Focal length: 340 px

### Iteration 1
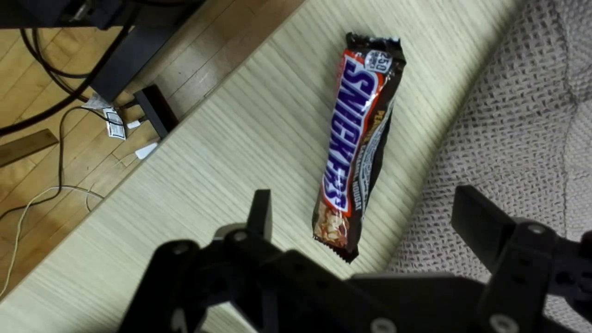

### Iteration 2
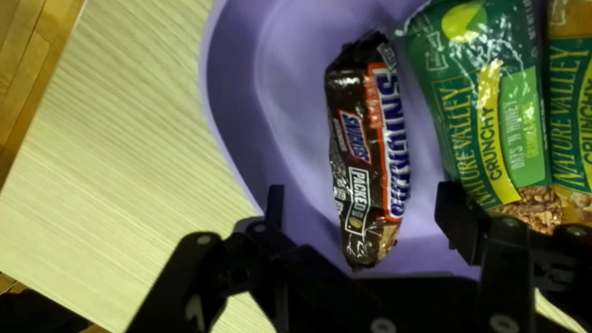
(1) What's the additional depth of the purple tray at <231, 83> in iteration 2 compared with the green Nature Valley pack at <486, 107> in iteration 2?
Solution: Looks like 24 mm.
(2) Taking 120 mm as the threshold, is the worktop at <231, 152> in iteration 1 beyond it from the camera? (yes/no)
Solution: yes
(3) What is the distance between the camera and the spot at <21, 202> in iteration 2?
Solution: It's roughly 246 mm from the lens.
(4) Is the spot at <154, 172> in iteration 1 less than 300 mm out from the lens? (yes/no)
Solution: yes
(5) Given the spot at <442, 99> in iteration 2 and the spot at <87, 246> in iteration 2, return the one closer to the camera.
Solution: The spot at <442, 99> in iteration 2, by the look of it.
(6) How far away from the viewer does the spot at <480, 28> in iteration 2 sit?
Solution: The camera is 116 mm from the spot at <480, 28> in iteration 2.
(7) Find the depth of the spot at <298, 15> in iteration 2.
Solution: Maybe 146 mm.
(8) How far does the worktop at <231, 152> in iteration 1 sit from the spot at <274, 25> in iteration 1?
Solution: Close to 735 mm.
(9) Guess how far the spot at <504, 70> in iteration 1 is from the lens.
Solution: The depth is 172 mm.
